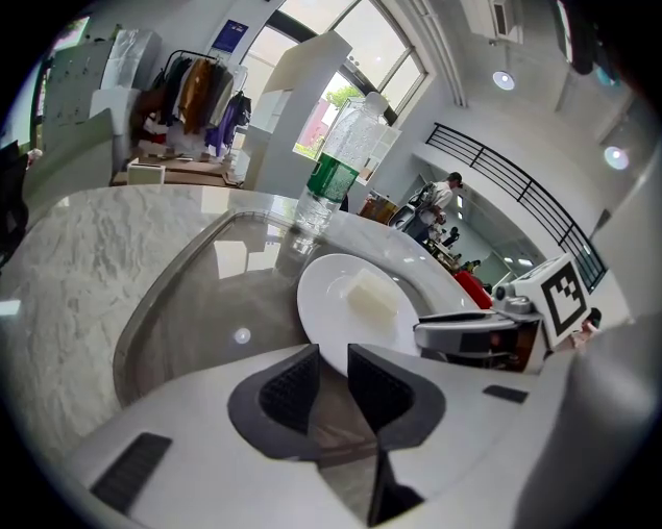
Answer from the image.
the point at <405, 143> distance to camera: 3.3 m.
estimated 3D distance, the point at <479, 241> to the point at <264, 147>: 7.1 m.
dist the point at <427, 161> to the point at <351, 190>: 3.0 m.
